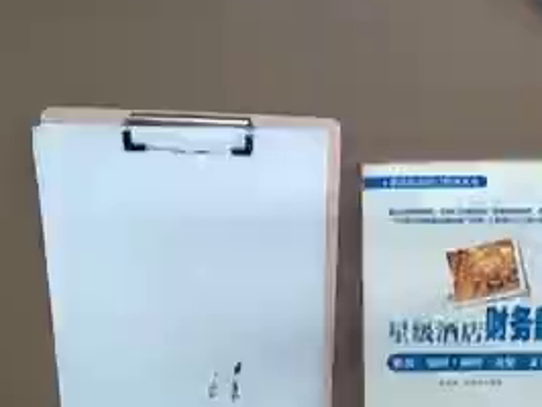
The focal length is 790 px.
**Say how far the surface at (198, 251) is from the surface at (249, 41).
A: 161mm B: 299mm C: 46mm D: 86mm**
A

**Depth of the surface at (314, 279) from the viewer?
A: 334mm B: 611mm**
B

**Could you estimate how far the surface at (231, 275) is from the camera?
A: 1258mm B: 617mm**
B

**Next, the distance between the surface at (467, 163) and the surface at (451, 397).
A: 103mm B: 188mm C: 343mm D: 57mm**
B

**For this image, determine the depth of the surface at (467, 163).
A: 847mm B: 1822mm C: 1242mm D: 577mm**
D

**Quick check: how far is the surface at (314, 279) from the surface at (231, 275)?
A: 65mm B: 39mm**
A

